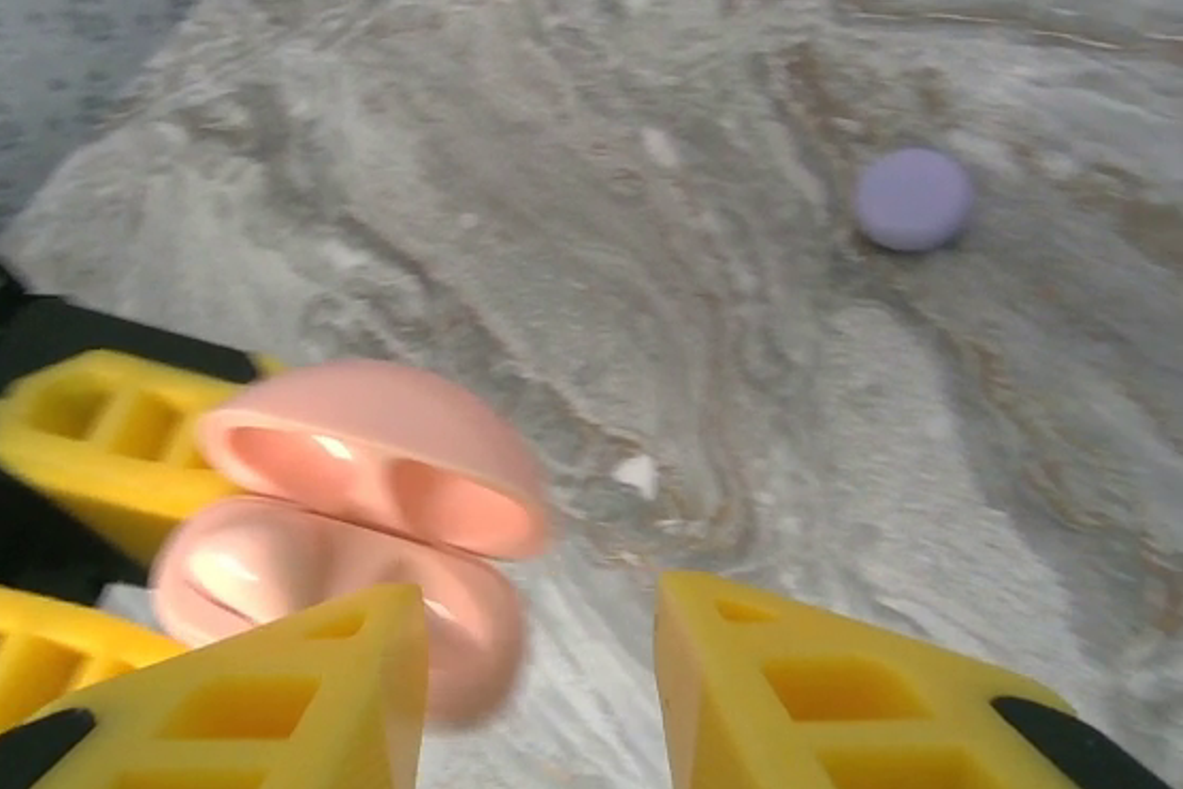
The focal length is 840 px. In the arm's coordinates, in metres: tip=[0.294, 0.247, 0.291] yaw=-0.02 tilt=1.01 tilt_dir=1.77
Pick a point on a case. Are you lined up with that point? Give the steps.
Case: pixel (346, 523)
Going straight down, the gripper lands at: (780, 727)
Offset right in the image ≈ -0.027 m
Offset up in the image ≈ 0.013 m
Image right, in the arm's axes = (cos(yaw), sin(yaw)) = (cos(-0.02), sin(-0.02)) = (1.000, -0.020)
Image up, in the arm's axes = (-sin(yaw), cos(yaw)) = (0.020, 1.000)
Move = offset right * image right + offset up * image up = -0.027 * (1.000, -0.020) + 0.013 * (0.020, 1.000) = (-0.027, 0.014) m
Goal = tip + move = (0.294, 0.247) + (-0.027, 0.014) = (0.267, 0.261) m
Distance to move = sqrt((-0.027)^2 + 0.014^2) = 0.030 m
Lined up (within 0.02 m)? 0.030 >= 0.02, so no
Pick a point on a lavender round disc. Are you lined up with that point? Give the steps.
Lavender round disc: pixel (913, 199)
Going straight down, the gripper lands at: (780, 727)
Offset right in the image ≈ 0.095 m
Offset up in the image ≈ 0.206 m
Image right, in the arm's axes = (cos(yaw), sin(yaw)) = (cos(-0.02), sin(-0.02)) = (1.000, -0.020)
Image up, in the arm's axes = (-sin(yaw), cos(yaw)) = (0.020, 1.000)
Move = offset right * image right + offset up * image up = 0.095 * (1.000, -0.020) + 0.206 * (0.020, 1.000) = (0.099, 0.204) m
Goal = tip + move = (0.294, 0.247) + (0.099, 0.204) = (0.393, 0.451) m
Distance to move = sqrt(0.099^2 + 0.204^2) = 0.227 m
Lined up (within 0.02 m)? 0.227 >= 0.02, so no
